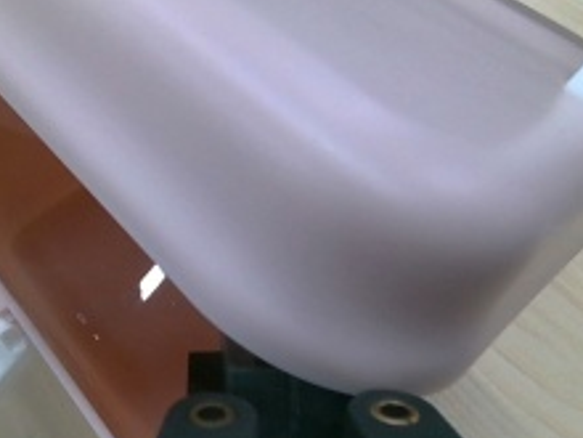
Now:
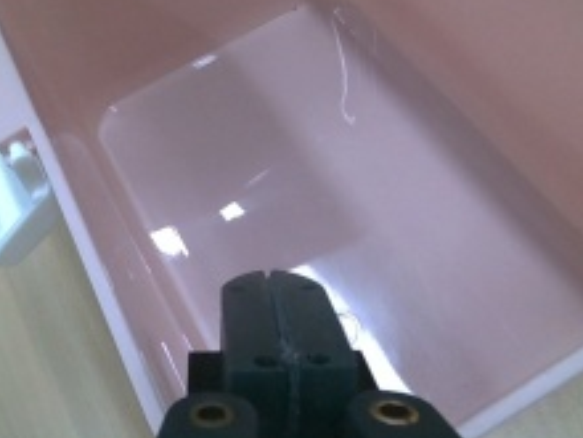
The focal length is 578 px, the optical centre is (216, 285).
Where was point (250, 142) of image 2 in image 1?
[122, 277]
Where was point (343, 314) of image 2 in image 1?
hidden
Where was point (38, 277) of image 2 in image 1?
out of view
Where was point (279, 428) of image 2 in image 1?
on the gripper
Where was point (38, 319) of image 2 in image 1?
out of view
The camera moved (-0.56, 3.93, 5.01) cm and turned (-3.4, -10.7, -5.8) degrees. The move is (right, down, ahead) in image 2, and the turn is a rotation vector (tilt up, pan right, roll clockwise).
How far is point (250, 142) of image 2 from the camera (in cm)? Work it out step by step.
Match in image 1: (122, 277)
Lens distortion: small
Corrected for the turn = (122, 277) rotated by (3.4, 10.7, 5.8) degrees = (234, 239)
Shift in y = 239 - 142 = 97 px
Pixels from centre = 239 - 285 = -46 px
Depth = (focal length * move down - pixels from centre * move ahead) / shift = (578 * 3.93 - (-46) * 5.01) / 97 = (2271.54 - (-230.46)) / 97 = 2502 / 97 = 25.8 cm
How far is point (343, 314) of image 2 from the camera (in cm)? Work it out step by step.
Match in image 1: hidden, so can't triangulate
Depth ~ 21.9 cm
